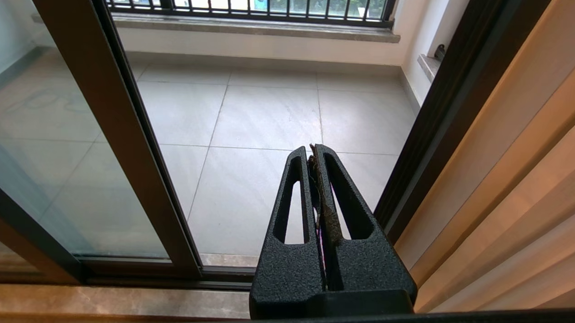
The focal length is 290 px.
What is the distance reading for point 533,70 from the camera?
35.6 cm

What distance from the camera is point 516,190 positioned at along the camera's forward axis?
40.7 centimetres

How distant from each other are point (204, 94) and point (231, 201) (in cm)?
89.4

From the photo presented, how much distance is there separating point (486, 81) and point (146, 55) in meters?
2.37

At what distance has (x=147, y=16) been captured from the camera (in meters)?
2.08

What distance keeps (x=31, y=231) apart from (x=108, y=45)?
2.198ft

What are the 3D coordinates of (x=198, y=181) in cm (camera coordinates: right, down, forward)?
(-45.3, 10.5, 150.1)

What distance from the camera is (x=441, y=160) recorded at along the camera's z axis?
525 millimetres

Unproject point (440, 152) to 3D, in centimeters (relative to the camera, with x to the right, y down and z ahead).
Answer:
(27.1, -1.5, 51.8)

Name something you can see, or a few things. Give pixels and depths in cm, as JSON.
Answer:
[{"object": "beige panel", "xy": [518, 157], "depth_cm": 39.2}]

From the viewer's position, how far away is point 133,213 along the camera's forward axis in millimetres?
815

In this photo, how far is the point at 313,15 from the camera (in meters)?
2.09

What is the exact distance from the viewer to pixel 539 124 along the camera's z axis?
0.36m

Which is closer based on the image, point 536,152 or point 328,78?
point 536,152

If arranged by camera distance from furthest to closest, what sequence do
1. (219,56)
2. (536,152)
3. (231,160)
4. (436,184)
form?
(219,56) → (231,160) → (436,184) → (536,152)

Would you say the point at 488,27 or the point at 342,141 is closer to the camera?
the point at 488,27

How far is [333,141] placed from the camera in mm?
1730

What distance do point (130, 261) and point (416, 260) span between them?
3.004 feet
